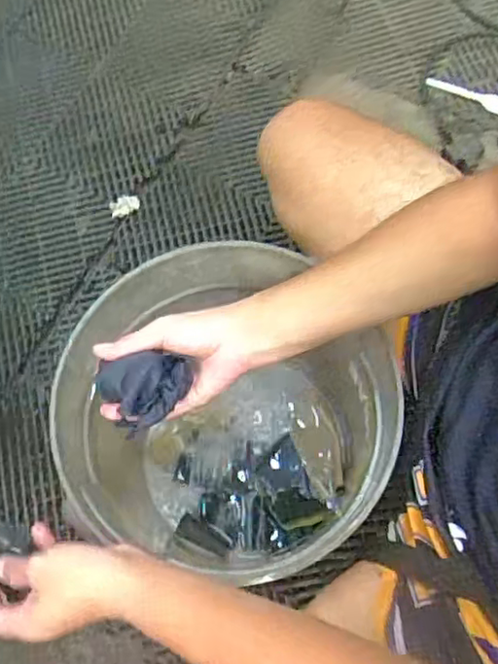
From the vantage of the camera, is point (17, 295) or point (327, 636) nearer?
point (327, 636)

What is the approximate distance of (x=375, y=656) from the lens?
1.278 ft

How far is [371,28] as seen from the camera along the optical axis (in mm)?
1054

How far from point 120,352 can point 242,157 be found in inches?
20.96

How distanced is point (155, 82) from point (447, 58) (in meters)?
0.468

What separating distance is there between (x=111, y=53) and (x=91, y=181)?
248mm

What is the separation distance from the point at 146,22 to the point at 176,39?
59mm

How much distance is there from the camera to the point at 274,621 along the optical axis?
418mm

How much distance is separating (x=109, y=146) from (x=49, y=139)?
101 mm

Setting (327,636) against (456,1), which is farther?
(456,1)

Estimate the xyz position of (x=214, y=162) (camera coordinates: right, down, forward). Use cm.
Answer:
(-5.4, -26.5, 100.4)

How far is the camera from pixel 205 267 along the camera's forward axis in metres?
0.640

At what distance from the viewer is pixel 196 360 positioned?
56.1cm

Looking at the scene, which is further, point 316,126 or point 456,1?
point 456,1

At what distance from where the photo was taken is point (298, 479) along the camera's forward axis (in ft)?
2.609

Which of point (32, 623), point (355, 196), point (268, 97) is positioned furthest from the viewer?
point (268, 97)

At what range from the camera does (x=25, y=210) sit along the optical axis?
39.37 inches

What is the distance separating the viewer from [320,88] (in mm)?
1046

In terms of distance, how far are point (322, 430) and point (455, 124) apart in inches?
20.63

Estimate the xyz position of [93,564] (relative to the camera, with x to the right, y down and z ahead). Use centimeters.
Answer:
(-11.5, 17.3, 46.9)

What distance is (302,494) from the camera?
78.7cm

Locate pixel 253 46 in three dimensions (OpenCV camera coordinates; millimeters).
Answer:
(7, -466, 1050)

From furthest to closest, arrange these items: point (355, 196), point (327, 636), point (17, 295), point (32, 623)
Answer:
point (17, 295)
point (355, 196)
point (32, 623)
point (327, 636)
